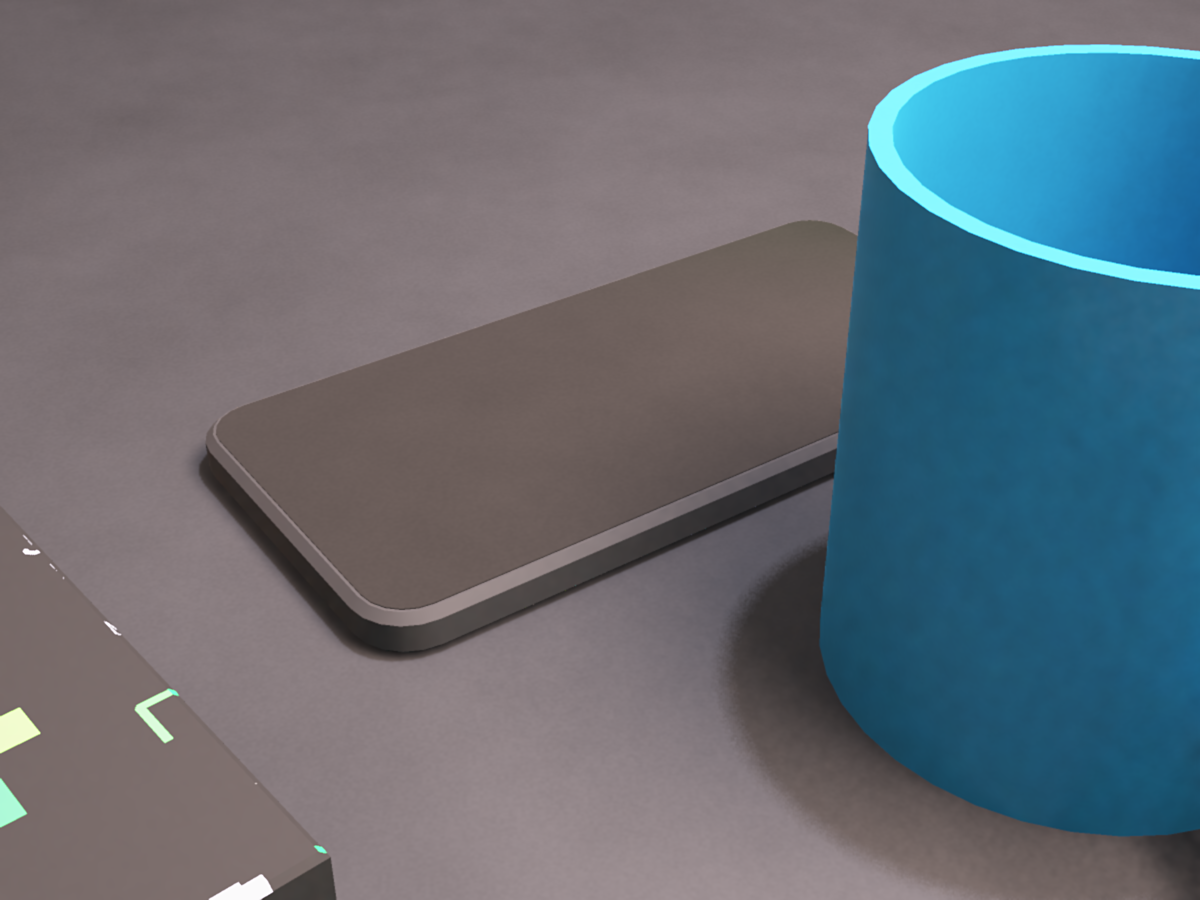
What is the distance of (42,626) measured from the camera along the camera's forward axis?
19.0 centimetres

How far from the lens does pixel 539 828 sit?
0.705ft

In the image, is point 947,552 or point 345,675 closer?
point 947,552

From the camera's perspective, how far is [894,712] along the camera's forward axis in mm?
222

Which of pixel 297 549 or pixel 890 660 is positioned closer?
pixel 890 660

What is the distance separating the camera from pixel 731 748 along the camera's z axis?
0.746ft

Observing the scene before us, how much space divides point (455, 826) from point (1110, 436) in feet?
0.326

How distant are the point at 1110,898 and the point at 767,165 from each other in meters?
0.230

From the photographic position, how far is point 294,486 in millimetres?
267

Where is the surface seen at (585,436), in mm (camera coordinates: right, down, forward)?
(-3, -2, 279)

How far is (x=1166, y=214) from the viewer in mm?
238

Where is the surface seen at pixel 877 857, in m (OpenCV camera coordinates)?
(0.037, 0.054, 0.211)

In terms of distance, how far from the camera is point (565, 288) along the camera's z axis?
1.122 feet

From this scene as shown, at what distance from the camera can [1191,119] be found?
0.753 feet

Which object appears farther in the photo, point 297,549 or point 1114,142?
point 297,549

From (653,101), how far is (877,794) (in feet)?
0.832

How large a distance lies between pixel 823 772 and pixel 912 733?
0.014 m

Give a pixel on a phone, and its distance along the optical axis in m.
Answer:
(552, 437), 0.279 m
